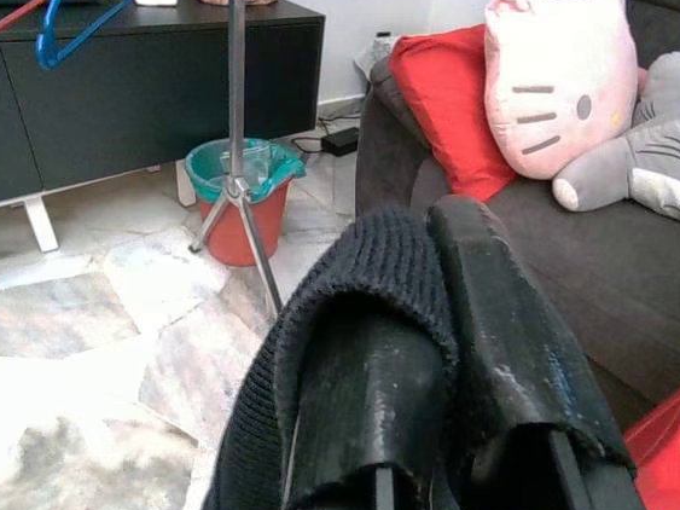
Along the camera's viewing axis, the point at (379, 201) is 117.0 centimeters out.
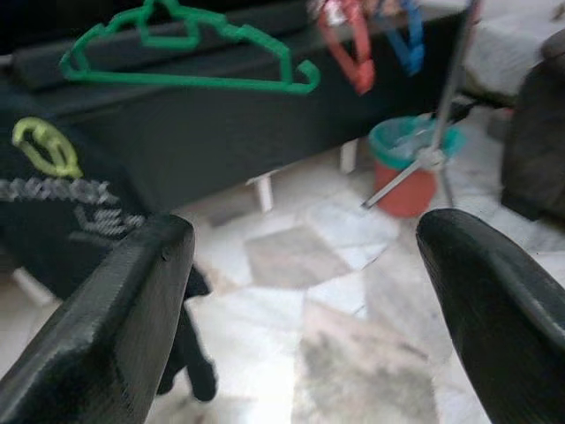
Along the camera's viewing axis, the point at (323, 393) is 77.9 centimeters out.
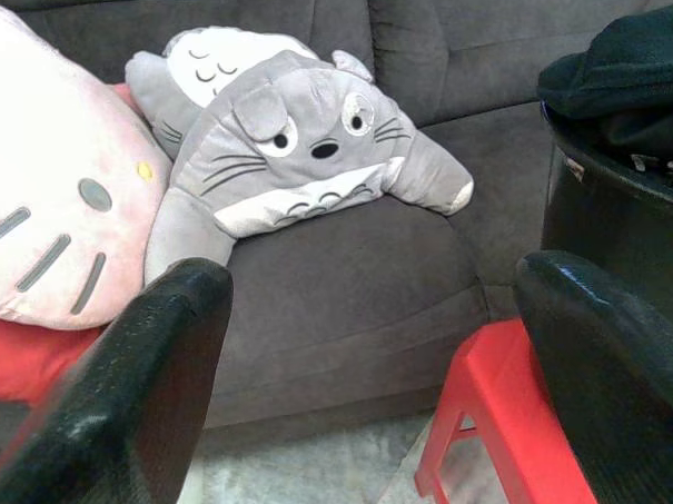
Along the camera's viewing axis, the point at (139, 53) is 67.0 centimeters out.
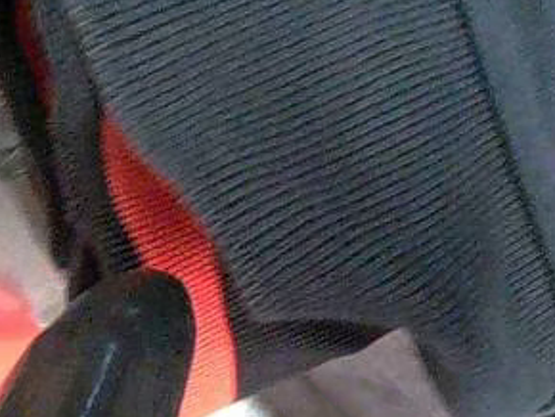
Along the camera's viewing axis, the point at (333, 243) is 10.5 centimeters out.
